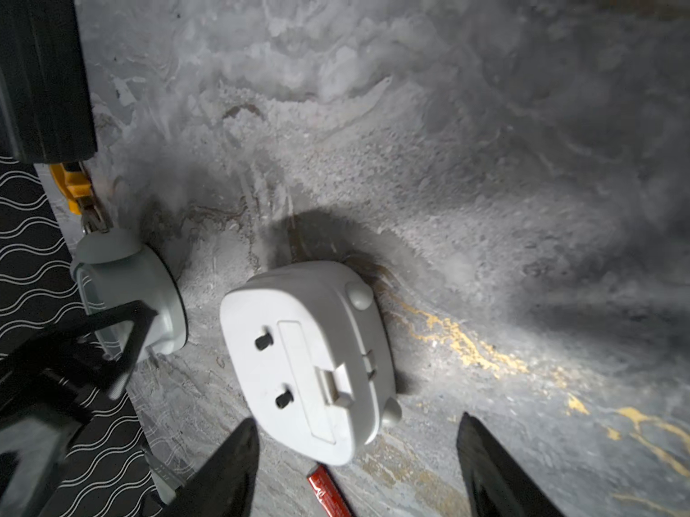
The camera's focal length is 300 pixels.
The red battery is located 6in from the end effector's fingertips.
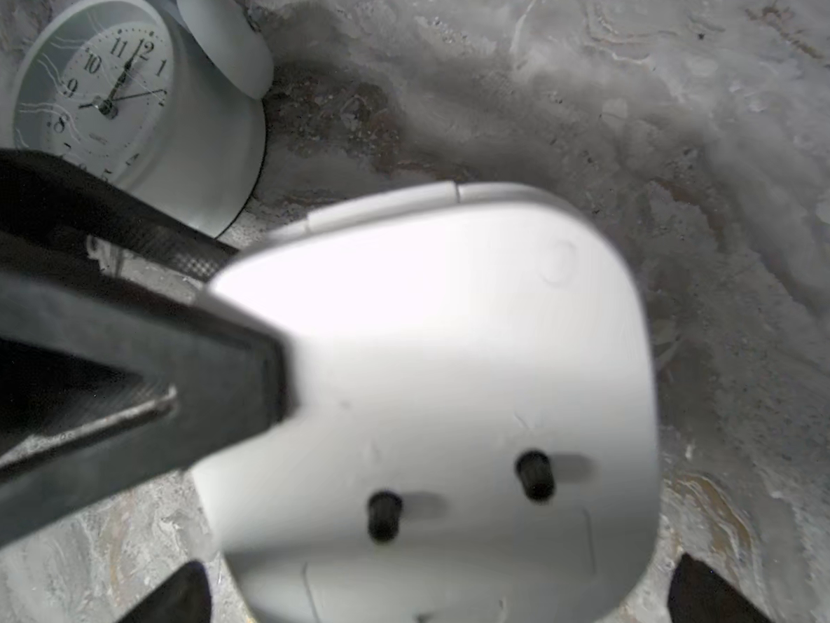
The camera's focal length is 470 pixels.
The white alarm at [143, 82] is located 10in from the end effector's fingertips.
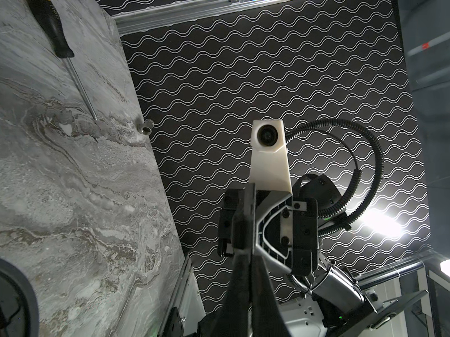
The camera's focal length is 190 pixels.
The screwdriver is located 17in from the end effector's fingertips.
